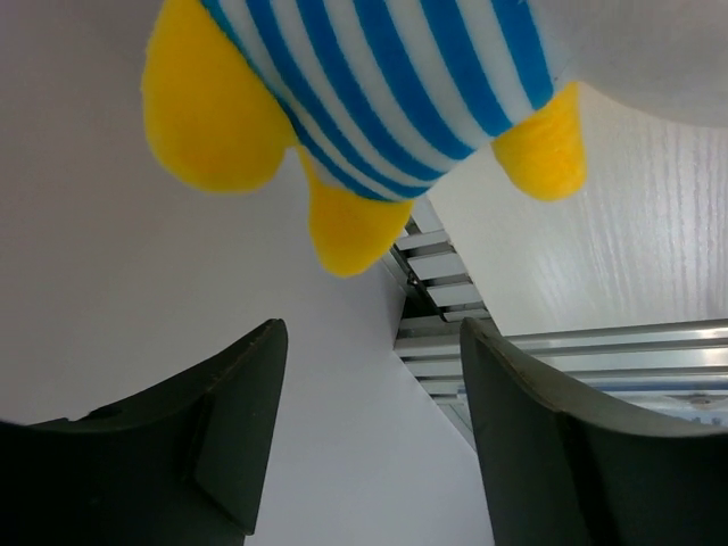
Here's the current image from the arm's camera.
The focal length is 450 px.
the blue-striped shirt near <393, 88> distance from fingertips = 3.2 inches
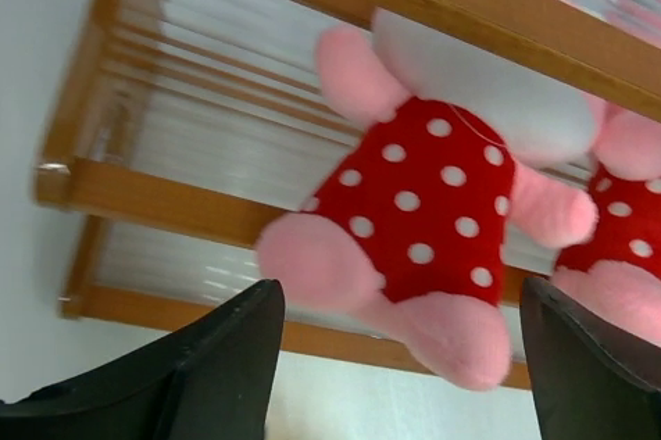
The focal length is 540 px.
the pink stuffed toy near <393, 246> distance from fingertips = 2.0 inches
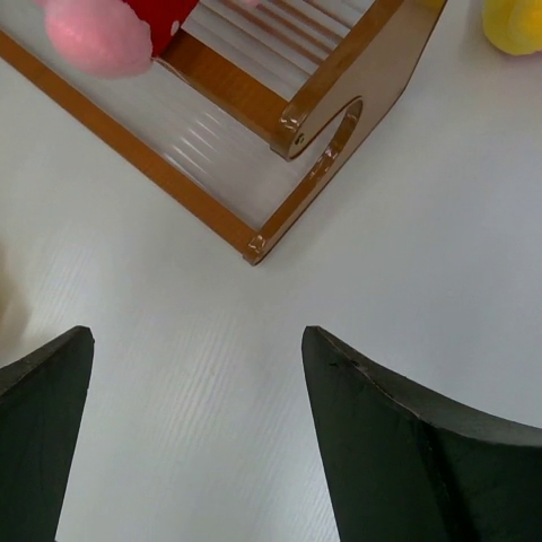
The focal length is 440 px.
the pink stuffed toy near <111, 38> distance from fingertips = 4.8 inches
